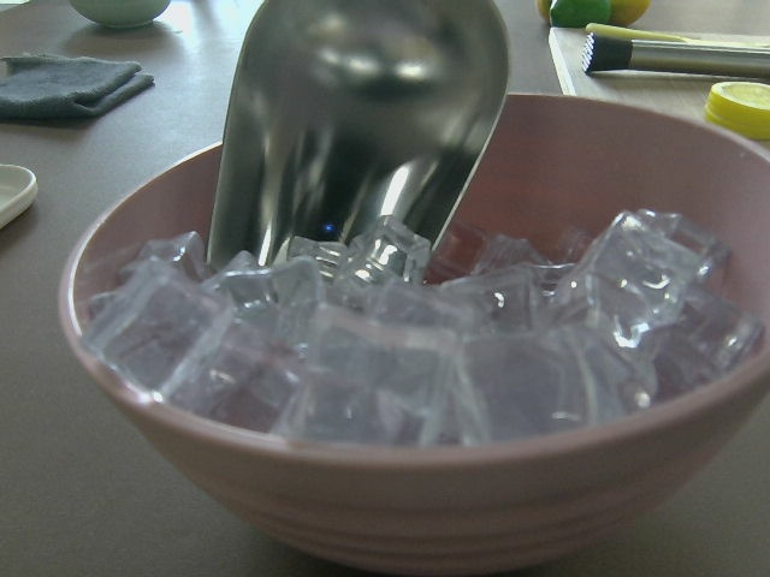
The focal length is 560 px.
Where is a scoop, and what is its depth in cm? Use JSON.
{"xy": [365, 108], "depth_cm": 20.0}
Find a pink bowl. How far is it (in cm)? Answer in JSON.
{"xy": [568, 161], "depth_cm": 22.7}
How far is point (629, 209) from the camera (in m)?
0.21
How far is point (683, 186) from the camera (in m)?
0.20
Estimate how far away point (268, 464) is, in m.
0.10
